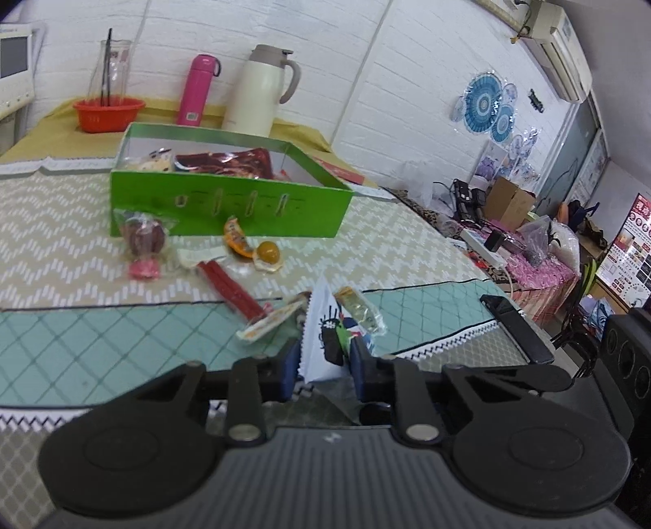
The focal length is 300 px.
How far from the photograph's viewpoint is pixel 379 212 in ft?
1.85

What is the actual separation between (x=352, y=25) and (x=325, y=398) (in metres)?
0.98

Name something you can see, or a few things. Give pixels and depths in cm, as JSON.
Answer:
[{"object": "black phone", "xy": [514, 330], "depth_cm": 37.6}, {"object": "pink flask", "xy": [197, 92], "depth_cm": 58.9}, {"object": "red stick", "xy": [229, 287], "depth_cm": 24.4}, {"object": "orange jelly", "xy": [268, 252], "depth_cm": 29.7}, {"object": "green box", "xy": [228, 203], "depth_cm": 29.2}, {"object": "red bowl", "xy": [108, 114], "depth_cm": 42.8}]

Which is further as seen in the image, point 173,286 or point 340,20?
point 340,20

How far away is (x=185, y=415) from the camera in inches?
2.43

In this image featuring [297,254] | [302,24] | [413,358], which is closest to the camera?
[413,358]

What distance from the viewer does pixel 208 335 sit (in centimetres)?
20.6

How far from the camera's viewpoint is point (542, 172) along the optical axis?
181.7cm

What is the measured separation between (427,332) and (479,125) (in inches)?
52.58

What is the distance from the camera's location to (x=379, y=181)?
116.4cm

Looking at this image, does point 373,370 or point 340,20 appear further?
point 340,20

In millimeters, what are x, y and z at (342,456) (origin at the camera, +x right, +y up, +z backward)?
(1, -37, -52)

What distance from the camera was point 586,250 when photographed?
1899mm

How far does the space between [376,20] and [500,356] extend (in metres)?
0.99

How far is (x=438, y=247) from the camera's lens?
0.54 m

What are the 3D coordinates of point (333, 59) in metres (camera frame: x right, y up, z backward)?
(-0.007, 0.642, -0.761)

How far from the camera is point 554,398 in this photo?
0.499 feet

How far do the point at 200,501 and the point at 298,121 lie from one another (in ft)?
3.16
